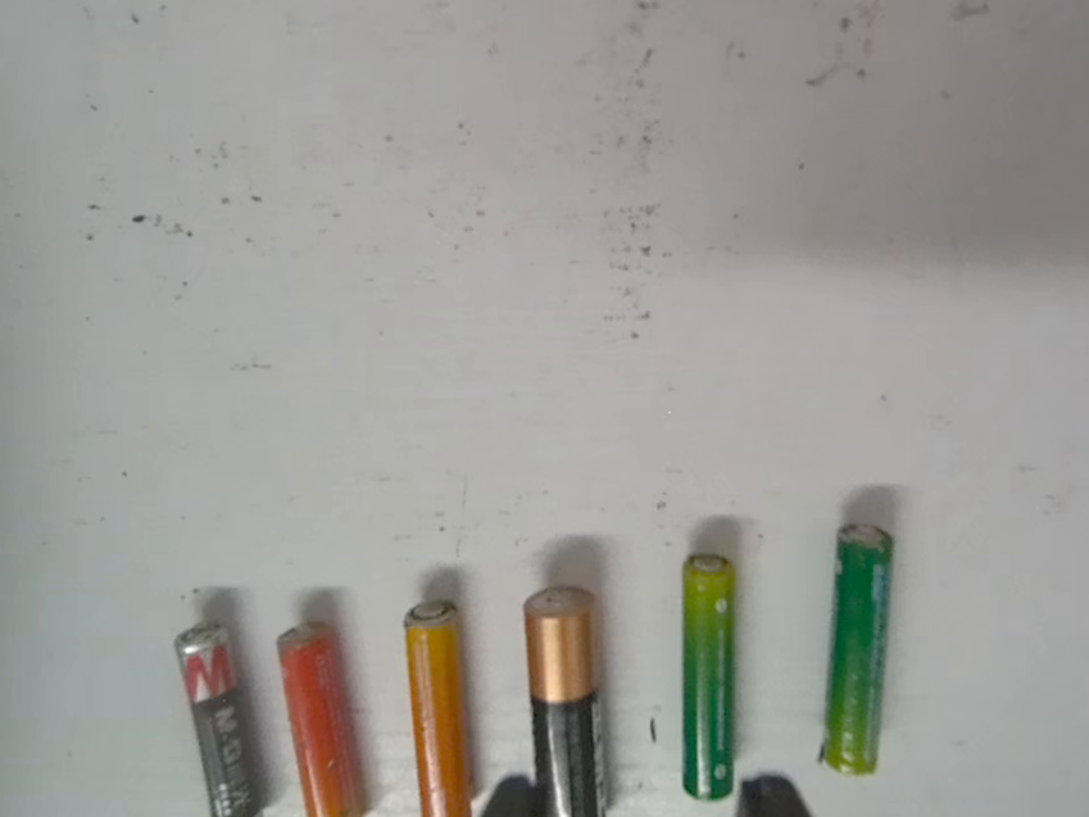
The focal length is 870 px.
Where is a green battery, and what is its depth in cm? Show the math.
Location: (863, 549)
Edge pixels: (847, 772), (868, 526)
Apparent size = sqrt((868 - 847)**2 + (772 - 526)**2) = 247 px
Physical size ~ 4.4 cm
Depth = focal length * physical size / apparent size = 870 * 4.4 / 247 = 15.5 cm
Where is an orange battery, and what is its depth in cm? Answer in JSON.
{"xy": [307, 645], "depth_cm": 17.5}
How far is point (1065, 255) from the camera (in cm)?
15.6
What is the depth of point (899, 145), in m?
0.158
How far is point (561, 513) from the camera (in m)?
0.173
